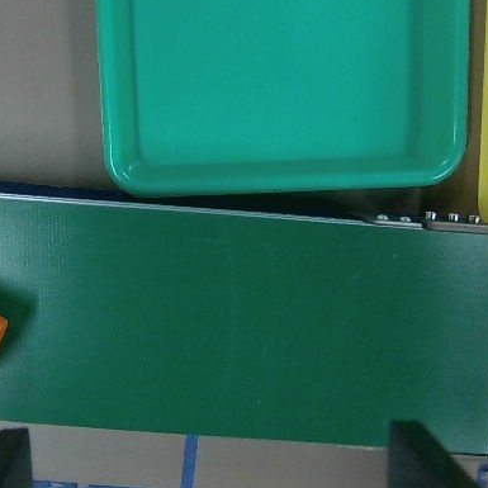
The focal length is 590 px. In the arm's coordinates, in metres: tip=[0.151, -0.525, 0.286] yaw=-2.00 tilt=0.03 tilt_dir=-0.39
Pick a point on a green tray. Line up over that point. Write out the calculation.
Green tray: pixel (282, 55)
Spot straight below the gripper: (182, 288)
Gap right in the image ~ 0.075 m
Gap up in the image ~ 0.158 m
Image right, in the arm's axes = (cos(yaw), sin(yaw)) = (cos(-2.00), sin(-2.00)) = (-0.416, -0.909)
Image up, in the arm's axes = (-sin(yaw), cos(yaw)) = (0.909, -0.416)
Move = gap right * image right + gap up * image up = 0.075 * (-0.416, -0.909) + 0.158 * (0.909, -0.416) = (0.112, -0.134) m
Goal = tip + move = (0.151, -0.525) + (0.112, -0.134) = (0.263, -0.659) m
Distance to move = sqrt(0.112**2 + (-0.134)**2) = 0.175 m
Lined up already (within 0.02 m)? 0.175 >= 0.02, so no
